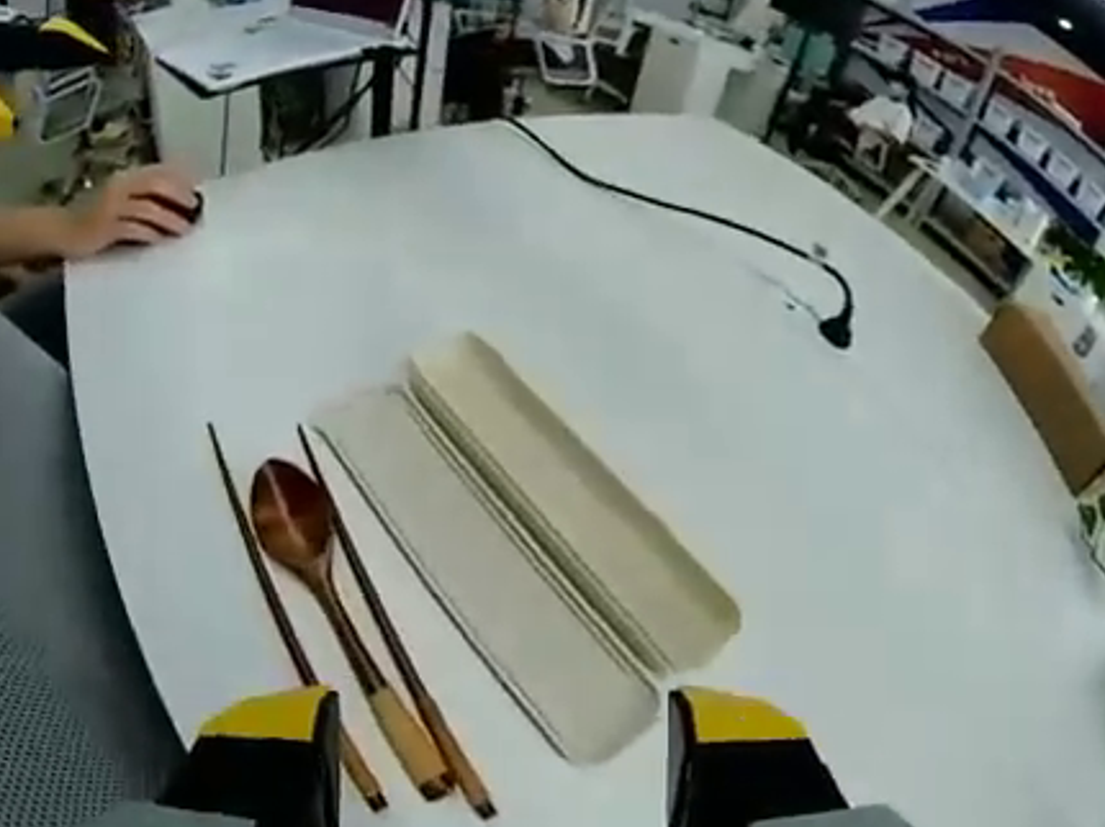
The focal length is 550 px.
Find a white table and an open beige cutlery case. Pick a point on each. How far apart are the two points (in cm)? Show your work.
White table: pixel (797, 471), depth ≈ 34.3 cm
Open beige cutlery case: pixel (528, 535), depth ≈ 28.4 cm
Difference across the image ≈ 20.1 cm
Depth difference = 34.3 - 28.4 = 5.9 cm
Straight-line distance = √(difference across the image² + depth difference²) = √(20.1² + 5.9²) = 20.9 cm
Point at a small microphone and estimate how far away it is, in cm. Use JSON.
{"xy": [828, 324], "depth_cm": 45.6}
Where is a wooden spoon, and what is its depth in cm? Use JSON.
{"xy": [330, 615], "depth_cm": 24.0}
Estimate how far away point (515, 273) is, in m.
0.43
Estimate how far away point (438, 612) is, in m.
0.26
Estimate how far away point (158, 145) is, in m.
1.70
